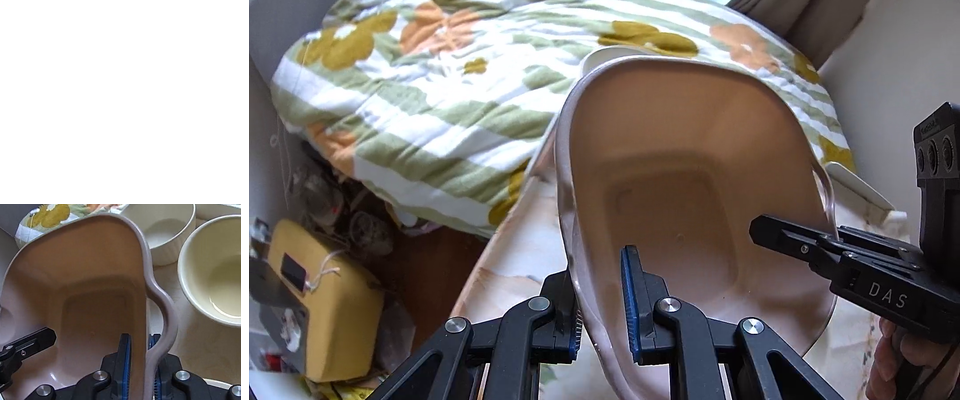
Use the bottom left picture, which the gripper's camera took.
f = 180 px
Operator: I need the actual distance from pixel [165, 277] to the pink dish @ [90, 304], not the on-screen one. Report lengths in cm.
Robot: 10.4 centimeters or so.
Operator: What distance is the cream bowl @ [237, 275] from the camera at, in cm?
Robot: Roughly 16.5 centimeters from the viewpoint.
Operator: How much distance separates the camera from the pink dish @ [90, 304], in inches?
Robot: About 6.6 inches from the camera.
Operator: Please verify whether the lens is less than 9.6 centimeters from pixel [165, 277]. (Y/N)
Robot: N.
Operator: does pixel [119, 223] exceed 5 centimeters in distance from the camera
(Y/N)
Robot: Y.
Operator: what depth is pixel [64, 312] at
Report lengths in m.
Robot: Approximately 0.180 meters.
